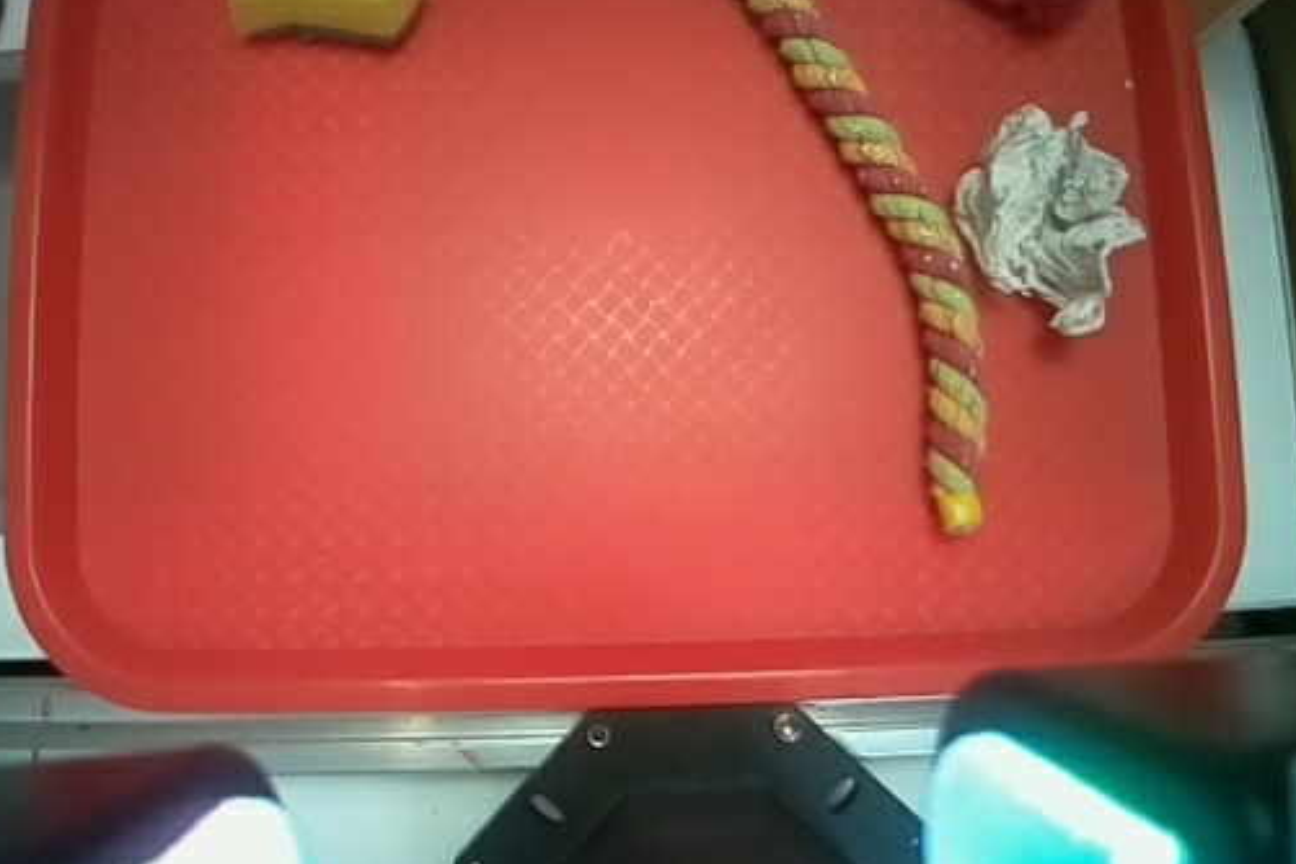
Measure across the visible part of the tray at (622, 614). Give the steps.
Actual size ≈ 40.8 cm
Opposite edges: (14, 287), (1222, 287)
Apparent size = 1222 - 14 = 1208 px
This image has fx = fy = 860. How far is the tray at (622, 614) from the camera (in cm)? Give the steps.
Depth = focal length · actual size / apparent size = 860 · 40.8 / 1208 = 29.0 cm
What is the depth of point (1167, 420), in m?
0.29
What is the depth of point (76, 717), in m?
0.29
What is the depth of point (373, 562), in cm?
28.1
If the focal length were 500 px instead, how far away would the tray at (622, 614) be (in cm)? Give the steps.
Depth = focal length · actual size / apparent size = 500 · 40.8 / 1208 = 16.9 cm
